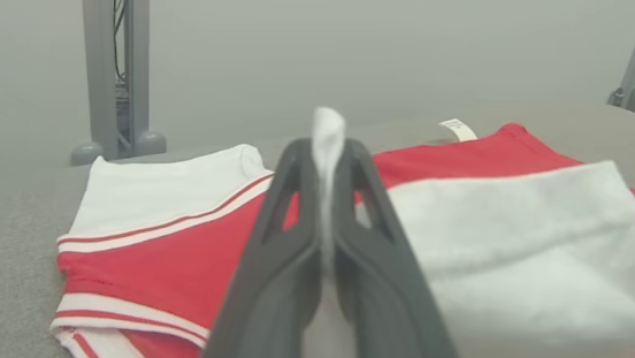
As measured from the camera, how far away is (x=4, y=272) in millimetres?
322

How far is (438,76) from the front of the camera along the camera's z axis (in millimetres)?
907

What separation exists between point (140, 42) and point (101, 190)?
0.322 m

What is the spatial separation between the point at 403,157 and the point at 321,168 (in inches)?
14.12

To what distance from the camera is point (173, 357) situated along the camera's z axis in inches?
11.01

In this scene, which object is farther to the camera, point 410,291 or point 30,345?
point 30,345

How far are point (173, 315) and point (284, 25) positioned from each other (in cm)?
51.6

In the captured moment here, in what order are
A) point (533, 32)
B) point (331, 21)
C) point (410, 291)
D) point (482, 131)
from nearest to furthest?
point (410, 291), point (482, 131), point (331, 21), point (533, 32)

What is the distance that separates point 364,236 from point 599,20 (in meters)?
1.109

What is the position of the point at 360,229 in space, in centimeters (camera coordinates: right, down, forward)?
(0.7, 0.7, 8.8)

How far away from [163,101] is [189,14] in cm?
12.0

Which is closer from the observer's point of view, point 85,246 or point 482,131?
point 85,246

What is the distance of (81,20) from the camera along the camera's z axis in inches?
24.16

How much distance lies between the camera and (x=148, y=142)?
0.734m

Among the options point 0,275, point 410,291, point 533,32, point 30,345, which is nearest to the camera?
point 410,291

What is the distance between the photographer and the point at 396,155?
45.3cm

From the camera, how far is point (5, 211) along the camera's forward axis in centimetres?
37.8

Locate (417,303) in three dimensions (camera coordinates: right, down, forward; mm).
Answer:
(13, 15, 75)

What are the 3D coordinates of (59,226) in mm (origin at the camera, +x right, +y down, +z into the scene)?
(-158, 28, 362)

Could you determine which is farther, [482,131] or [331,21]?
[331,21]

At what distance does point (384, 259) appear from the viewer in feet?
0.271

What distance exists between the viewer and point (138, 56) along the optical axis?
0.675 m

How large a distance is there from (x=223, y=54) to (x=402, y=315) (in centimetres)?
68.5
